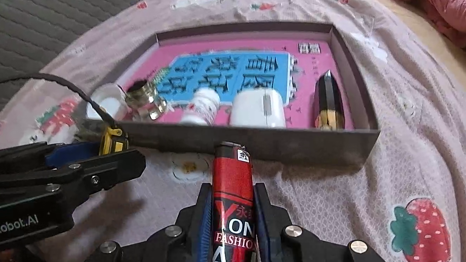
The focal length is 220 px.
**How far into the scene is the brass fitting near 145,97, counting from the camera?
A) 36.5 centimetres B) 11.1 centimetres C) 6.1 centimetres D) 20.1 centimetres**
D)

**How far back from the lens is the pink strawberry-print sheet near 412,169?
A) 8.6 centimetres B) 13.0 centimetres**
B)

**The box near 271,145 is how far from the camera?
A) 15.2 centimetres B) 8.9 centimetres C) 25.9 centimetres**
A)

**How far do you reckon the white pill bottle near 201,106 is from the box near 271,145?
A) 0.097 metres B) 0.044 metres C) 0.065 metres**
C)

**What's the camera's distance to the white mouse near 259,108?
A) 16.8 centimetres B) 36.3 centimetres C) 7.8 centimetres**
A)

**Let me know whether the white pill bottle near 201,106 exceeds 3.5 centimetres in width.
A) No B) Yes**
A)

